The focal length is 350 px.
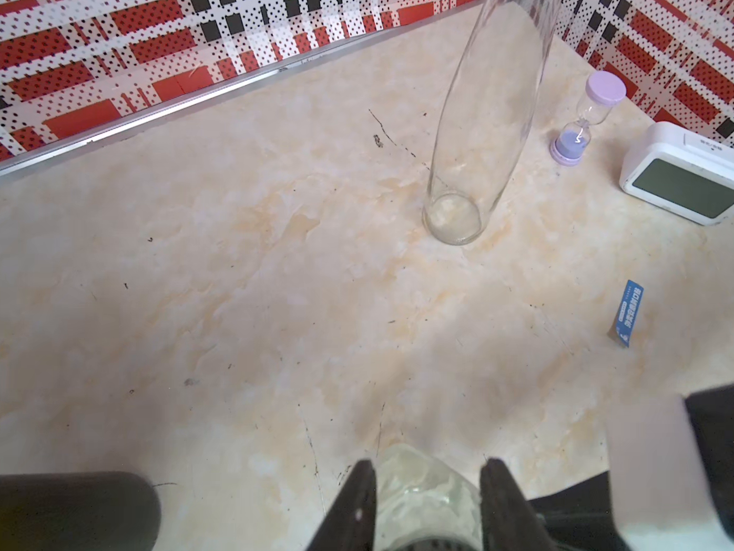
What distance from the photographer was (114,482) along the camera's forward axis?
276 millimetres

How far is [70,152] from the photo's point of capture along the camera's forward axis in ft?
1.480

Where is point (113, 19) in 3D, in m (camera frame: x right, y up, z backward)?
(-0.259, 0.252, -0.427)

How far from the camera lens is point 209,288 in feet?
1.227

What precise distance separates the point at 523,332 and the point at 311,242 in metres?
0.241

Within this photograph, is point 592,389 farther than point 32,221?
No

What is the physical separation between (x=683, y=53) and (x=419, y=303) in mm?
520

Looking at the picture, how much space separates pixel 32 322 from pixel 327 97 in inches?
14.50

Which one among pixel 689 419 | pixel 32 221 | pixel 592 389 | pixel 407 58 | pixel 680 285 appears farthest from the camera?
pixel 407 58

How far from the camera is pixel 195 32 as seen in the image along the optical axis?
474mm

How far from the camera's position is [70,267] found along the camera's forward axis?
0.386 metres

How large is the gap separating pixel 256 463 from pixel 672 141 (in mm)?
522

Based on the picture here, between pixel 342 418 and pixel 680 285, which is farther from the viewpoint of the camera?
pixel 680 285

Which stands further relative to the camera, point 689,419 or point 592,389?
point 592,389

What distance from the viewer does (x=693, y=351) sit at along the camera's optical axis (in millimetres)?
330

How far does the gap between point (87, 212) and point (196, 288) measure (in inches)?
5.54

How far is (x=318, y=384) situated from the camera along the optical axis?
1.090 ft

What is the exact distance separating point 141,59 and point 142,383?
355 millimetres

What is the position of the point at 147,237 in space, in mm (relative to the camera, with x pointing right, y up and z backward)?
(-213, 35, -398)

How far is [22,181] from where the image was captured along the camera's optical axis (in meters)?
0.427

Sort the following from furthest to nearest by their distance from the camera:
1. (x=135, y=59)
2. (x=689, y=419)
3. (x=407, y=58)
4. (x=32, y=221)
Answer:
1. (x=407, y=58)
2. (x=135, y=59)
3. (x=32, y=221)
4. (x=689, y=419)

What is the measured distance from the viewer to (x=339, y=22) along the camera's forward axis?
1.793 ft

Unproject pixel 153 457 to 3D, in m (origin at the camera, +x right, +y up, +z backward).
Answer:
(-0.166, -0.136, -0.315)
